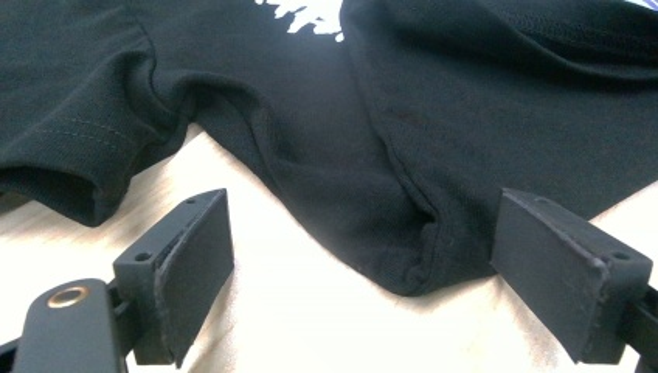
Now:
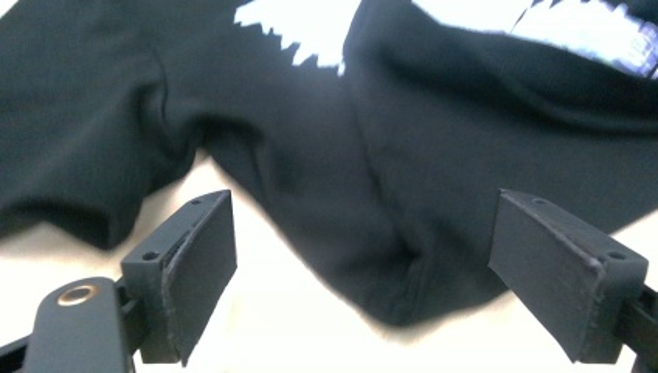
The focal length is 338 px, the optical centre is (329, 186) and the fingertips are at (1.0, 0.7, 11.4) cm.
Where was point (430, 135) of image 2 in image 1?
[437, 96]
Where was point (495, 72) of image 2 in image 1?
[506, 25]
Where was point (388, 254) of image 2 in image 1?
[398, 217]
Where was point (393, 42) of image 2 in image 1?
[394, 2]
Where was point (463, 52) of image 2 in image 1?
[470, 5]
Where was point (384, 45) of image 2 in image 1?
[384, 6]
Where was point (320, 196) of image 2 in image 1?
[322, 162]
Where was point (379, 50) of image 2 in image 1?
[379, 11]
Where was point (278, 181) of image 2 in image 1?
[277, 148]
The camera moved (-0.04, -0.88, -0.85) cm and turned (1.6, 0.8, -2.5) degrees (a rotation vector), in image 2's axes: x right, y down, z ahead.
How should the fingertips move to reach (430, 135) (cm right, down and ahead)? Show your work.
In image 1: (437, 96)
Lens distortion: small
With the camera's turn undone = (437, 96) rotated by (-1.6, -0.8, 2.5) degrees = (435, 111)
Parallax in y = 111 − 135 = -24 px
Pixels from centre = 111 − 186 = -75 px
Depth = (focal length × move down − pixels from centre × move ahead) ÷ parallax = (338 × (-0.88) − (-75) × (-0.85)) ÷ (-24) = (-297.44 − 63.75) ÷ (-24) = -361.19 ÷ (-24) = 15.0 cm
Right of the camera = (x − centre x) × depth ÷ focal length = (430 − 329) × 15.0 ÷ 338 = 4.5 cm
Down from the camera = (y − centre y) × depth ÷ focal length = (135 − 186) × 15.0 ÷ 338 = -2.3 cm
From the fingertips = (right, down, depth) − fingertips = (4.5, -2.3, 15.0) − (1.0, 0.7, 11.4) = (3.5, -3.0, 3.6) cm
Between the fingers? no
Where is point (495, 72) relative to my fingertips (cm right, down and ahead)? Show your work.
In image 1: (506, 25)
Lens distortion: small
With the camera's turn undone = (506, 25) rotated by (-1.6, -0.8, 2.5) degrees = (504, 45)
Parallax in y = 45 − 72 = -27 px
Pixels from centre = 45 − 186 = -141 px
Depth = (focal length × move down − pixels from centre × move ahead) ÷ parallax = (338 × (-0.88) − (-141) × (-0.85)) ÷ (-27) = (-297.44 − 119.85) ÷ (-27) = -417.29 ÷ (-27) = 15.5 cm
Right of the camera ≈ 7.8 cm
Down from the camera ≈ -5.3 cm
From the fingertips = (right, down, depth) − fingertips = (7.8, -5.3, 15.5) − (1.0, 0.7, 11.4) = (6.8, -6.0, 4.1) cm
Between the fingers? no
